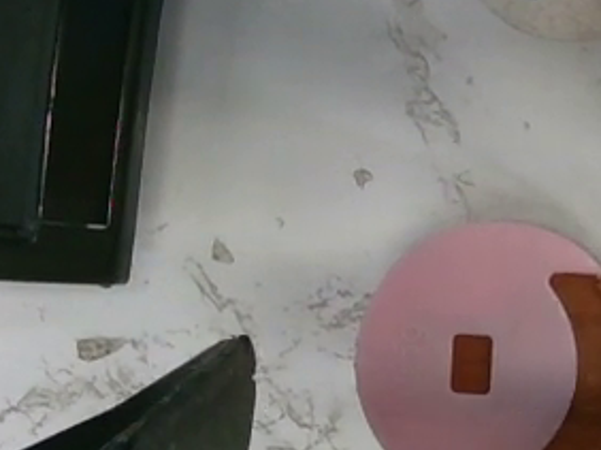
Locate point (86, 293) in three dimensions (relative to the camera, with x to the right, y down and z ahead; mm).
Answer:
(-63, 21, 267)

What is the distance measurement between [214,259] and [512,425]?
5.58 inches

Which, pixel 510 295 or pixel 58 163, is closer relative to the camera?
pixel 510 295

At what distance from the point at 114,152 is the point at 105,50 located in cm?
2.6

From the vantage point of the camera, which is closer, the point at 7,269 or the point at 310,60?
the point at 7,269

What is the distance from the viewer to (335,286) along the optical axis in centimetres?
24.6

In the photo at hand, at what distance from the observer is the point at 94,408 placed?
10.43 inches

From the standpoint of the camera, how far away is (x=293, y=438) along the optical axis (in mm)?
248

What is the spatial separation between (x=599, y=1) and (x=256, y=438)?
15.5 centimetres

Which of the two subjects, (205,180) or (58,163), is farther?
(205,180)

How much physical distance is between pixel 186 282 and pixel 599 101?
0.132 metres

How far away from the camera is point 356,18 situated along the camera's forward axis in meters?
0.247

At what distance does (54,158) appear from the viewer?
224 millimetres

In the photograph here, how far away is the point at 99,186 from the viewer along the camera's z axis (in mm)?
230

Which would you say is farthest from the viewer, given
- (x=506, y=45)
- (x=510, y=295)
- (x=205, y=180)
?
(x=205, y=180)

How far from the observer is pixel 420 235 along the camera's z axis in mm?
240

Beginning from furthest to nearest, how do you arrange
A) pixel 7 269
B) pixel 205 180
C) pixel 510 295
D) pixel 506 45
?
pixel 205 180, pixel 506 45, pixel 7 269, pixel 510 295

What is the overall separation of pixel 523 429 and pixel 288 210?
0.437ft

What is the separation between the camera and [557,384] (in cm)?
12.7

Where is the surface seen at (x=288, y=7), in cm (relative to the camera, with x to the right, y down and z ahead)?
(-0.3, -6.4, 25.3)

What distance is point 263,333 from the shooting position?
0.825 feet

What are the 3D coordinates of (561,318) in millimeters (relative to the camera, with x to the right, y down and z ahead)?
(41, 15, 128)

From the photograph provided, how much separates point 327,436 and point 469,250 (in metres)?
0.125
